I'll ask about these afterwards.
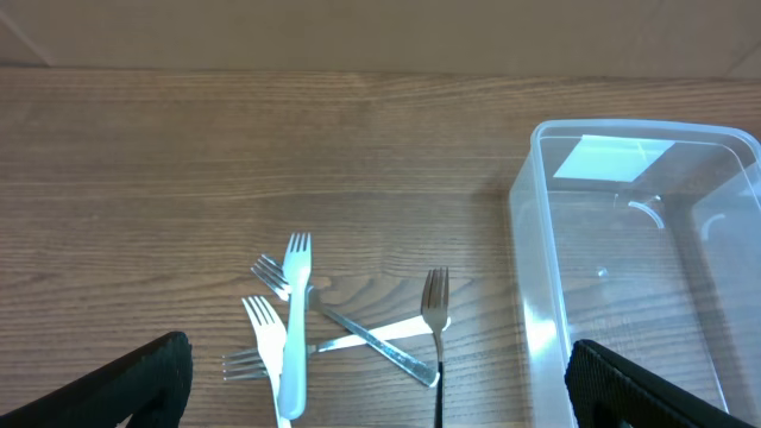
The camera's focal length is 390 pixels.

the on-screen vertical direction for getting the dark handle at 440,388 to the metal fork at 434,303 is up
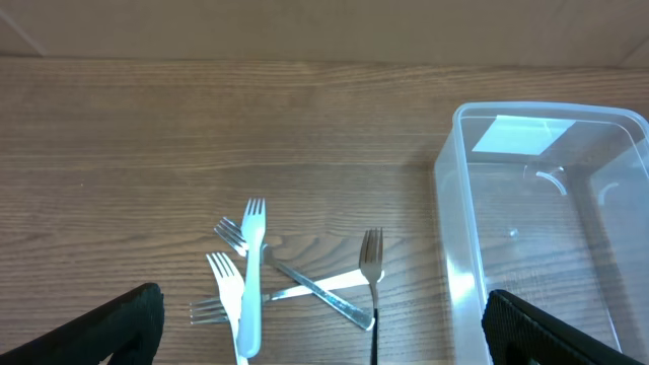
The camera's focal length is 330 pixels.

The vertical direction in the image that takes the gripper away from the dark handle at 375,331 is up.
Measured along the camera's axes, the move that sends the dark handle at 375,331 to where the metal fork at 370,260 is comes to 0.1 centimeters to the left, 6.3 centimeters up and 3.0 centimeters forward.
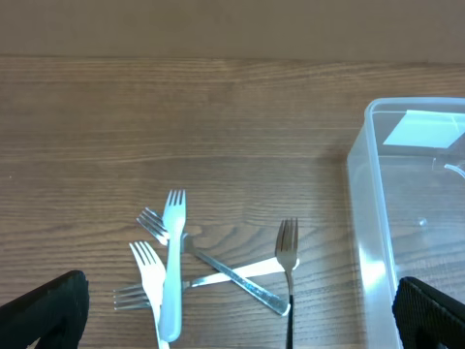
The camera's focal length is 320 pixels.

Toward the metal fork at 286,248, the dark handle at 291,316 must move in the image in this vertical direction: up.
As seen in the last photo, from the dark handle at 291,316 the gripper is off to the left.
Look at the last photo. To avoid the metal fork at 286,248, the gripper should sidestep left.
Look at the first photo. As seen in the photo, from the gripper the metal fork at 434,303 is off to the right.
